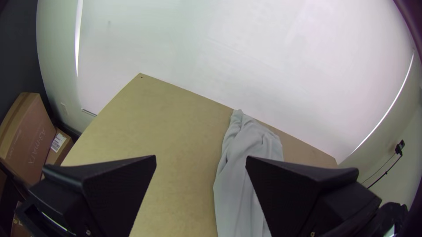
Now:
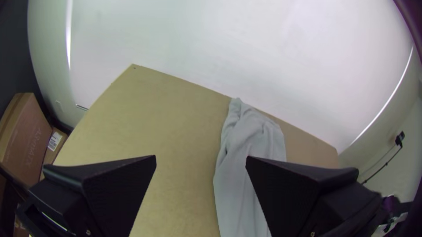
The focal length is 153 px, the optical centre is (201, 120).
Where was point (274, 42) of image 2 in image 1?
[276, 56]
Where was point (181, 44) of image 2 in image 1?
[186, 57]
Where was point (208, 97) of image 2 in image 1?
[211, 108]
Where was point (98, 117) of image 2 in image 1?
[106, 123]
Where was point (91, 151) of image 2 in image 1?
[98, 154]
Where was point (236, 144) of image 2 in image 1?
[236, 153]
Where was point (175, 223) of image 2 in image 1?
[175, 225]
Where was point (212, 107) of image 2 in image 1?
[215, 118]
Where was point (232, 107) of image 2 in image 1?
[234, 118]
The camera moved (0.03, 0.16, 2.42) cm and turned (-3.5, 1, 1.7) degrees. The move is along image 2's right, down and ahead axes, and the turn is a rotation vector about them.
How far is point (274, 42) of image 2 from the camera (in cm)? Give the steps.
Match in image 1: (276, 56)
Lens distortion: too large to triangulate
Depth by eye ≈ 41.4 cm
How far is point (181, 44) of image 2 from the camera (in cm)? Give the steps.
Match in image 1: (186, 57)
Lens distortion: too large to triangulate
Depth by eye ≈ 46.1 cm
